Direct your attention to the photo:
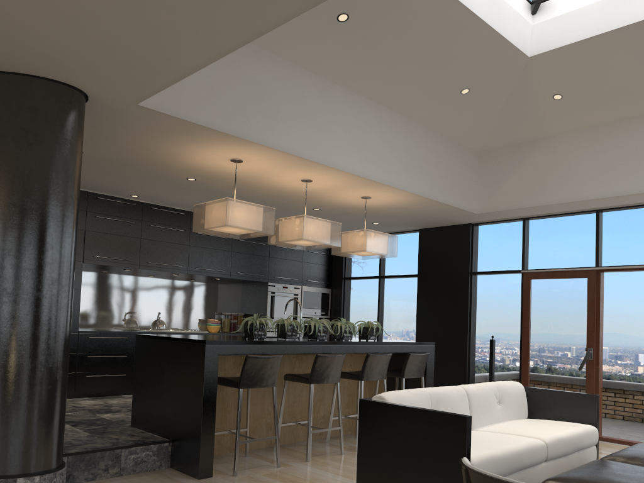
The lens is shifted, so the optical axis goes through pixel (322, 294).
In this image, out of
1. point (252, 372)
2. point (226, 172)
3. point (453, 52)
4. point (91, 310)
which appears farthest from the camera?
point (91, 310)

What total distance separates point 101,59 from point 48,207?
3.25 ft

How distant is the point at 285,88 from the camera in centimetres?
492

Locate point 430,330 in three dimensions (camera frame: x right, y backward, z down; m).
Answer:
(1.60, -8.20, 0.53)

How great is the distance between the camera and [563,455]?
3.98m

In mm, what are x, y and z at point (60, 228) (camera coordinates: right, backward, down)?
(-1703, -3619, -431)

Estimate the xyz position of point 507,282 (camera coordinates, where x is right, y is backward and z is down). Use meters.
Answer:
(2.51, -7.49, -0.16)

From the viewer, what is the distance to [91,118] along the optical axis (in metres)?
4.27

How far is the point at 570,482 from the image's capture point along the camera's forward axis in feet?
9.58

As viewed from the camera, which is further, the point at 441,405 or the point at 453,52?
the point at 453,52

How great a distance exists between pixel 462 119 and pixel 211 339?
12.9 feet

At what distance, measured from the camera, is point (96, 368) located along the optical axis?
22.4ft

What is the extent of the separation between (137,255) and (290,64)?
3447 millimetres

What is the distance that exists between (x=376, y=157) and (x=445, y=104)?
1.03 meters

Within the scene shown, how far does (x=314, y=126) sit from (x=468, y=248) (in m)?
3.53

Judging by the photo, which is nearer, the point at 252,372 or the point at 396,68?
the point at 252,372

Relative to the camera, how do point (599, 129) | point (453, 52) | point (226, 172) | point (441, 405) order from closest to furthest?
point (441, 405) < point (453, 52) < point (226, 172) < point (599, 129)

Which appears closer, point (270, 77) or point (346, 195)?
point (270, 77)

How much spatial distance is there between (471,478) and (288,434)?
11.8 feet

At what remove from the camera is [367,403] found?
3.62m

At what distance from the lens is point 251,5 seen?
8.71 feet

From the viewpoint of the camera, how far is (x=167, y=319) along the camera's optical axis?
8257 mm

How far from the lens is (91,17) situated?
2813mm
